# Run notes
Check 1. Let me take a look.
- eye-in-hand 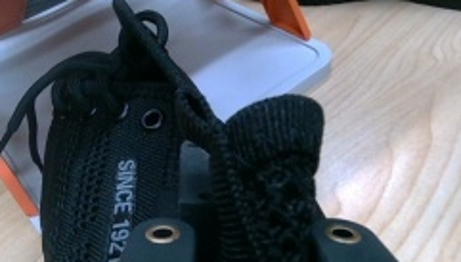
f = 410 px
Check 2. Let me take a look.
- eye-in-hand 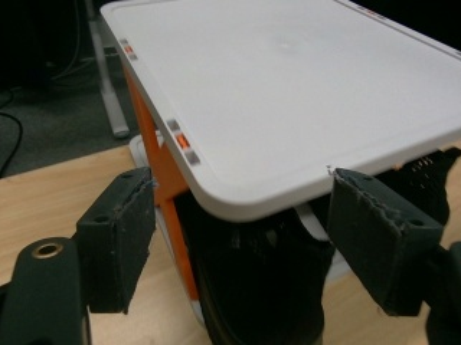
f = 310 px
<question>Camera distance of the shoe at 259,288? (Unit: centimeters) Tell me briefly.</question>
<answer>Approximately 21.0 centimetres.</answer>
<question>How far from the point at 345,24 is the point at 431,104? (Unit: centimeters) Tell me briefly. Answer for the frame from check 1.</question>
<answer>They're about 11.2 centimetres apart.</answer>
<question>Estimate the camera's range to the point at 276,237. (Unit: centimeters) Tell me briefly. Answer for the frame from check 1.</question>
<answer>It's roughly 7.6 centimetres from the lens.</answer>
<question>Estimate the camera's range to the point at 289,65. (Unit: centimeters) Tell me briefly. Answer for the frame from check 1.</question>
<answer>The depth is 31.4 centimetres.</answer>
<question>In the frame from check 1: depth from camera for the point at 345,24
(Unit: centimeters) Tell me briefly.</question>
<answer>Depth: 36.6 centimetres.</answer>
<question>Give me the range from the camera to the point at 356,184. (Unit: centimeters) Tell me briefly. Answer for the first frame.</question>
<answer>Roughly 24.6 centimetres.</answer>
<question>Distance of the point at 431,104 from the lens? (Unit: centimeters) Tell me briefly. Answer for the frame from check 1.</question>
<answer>That's 29.0 centimetres.</answer>
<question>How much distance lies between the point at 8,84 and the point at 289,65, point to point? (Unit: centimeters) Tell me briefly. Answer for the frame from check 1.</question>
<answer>About 22.8 centimetres.</answer>
